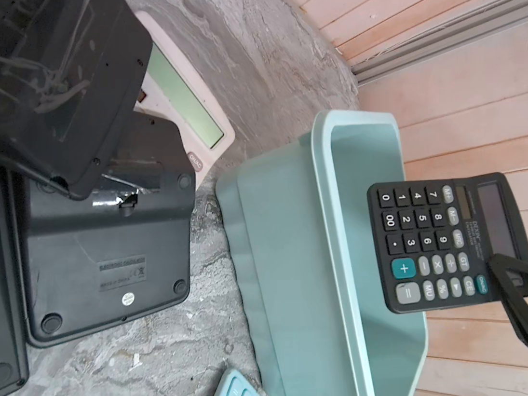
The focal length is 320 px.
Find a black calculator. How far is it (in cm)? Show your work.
Position in the image: (440, 222)
Endpoints: (376, 250), (524, 231)
Apparent size = √((524 − 376)² + (250 − 231)²) = 149 px
Real size ≈ 14.7 cm
Depth = focal length × real size / apparent size = 320 × 14.7 / 149 = 31.6 cm
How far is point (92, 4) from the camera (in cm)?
17.0
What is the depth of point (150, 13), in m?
0.291
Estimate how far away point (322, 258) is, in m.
0.259
